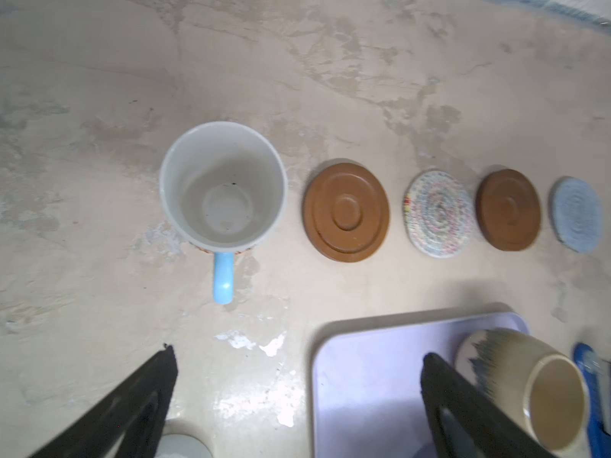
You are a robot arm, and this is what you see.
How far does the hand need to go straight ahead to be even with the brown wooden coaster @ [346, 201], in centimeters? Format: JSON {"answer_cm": 21.5}
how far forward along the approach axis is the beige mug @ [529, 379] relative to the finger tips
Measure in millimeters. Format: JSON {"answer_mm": 83}
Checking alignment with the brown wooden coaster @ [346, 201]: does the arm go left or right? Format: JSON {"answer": "right"}
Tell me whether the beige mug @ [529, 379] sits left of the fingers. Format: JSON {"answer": false}
